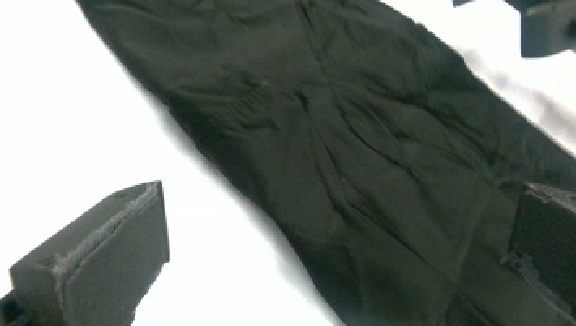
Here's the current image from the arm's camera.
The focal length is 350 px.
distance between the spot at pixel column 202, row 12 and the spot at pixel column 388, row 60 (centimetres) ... 10.7
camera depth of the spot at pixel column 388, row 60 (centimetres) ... 20.6
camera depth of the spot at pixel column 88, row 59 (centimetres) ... 16.0
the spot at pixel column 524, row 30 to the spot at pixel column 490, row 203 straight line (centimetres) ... 8.7
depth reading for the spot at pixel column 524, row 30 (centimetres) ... 16.3
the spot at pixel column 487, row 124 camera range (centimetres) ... 21.6
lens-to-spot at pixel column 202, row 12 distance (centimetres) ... 18.7
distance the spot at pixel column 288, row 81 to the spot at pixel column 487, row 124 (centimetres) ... 13.4
